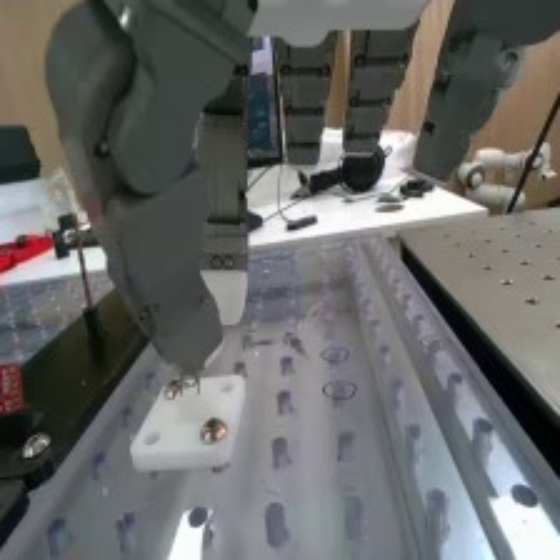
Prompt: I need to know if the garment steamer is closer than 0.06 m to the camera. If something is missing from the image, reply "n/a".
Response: n/a

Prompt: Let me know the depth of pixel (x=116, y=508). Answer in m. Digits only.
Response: 0.117

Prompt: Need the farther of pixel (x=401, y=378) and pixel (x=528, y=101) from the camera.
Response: pixel (x=528, y=101)

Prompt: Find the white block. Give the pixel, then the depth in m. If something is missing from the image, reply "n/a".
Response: (x=181, y=426), 0.136 m

